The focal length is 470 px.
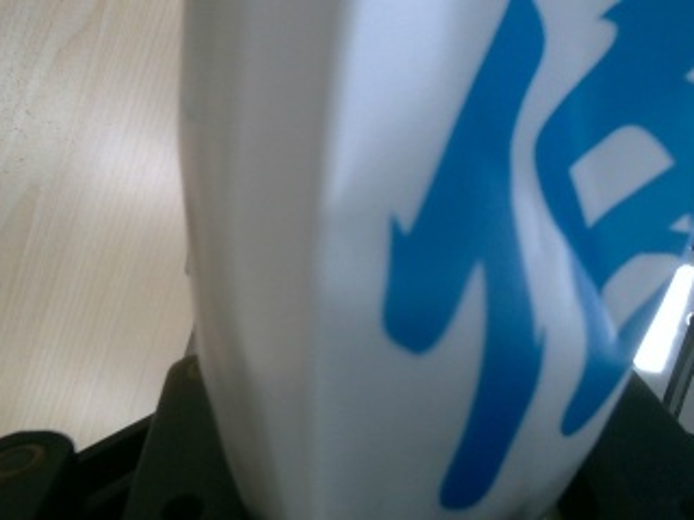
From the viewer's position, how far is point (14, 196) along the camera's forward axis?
17.8 cm

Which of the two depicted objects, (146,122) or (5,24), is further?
(146,122)

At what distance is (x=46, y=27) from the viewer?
0.559ft

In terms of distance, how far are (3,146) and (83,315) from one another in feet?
0.41

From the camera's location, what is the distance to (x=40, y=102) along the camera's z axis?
0.18m

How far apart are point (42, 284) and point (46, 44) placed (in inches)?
4.19

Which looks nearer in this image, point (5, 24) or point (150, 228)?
point (5, 24)

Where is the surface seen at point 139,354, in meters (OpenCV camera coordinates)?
(-0.169, 0.077, 0.378)

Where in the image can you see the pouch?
[456,237]

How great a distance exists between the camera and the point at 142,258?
324 millimetres

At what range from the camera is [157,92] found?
0.901 ft

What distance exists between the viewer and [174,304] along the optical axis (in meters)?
0.43

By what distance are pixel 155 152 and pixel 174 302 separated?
17.3 centimetres

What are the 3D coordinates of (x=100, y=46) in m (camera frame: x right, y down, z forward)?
(-0.111, -0.096, 0.207)

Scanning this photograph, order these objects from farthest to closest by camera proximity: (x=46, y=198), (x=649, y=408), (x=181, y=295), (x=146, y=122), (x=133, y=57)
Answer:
(x=181, y=295) > (x=146, y=122) > (x=133, y=57) > (x=46, y=198) > (x=649, y=408)

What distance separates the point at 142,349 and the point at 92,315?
0.11 meters

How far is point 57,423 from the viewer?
0.27 metres

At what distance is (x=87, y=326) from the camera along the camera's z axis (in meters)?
0.27
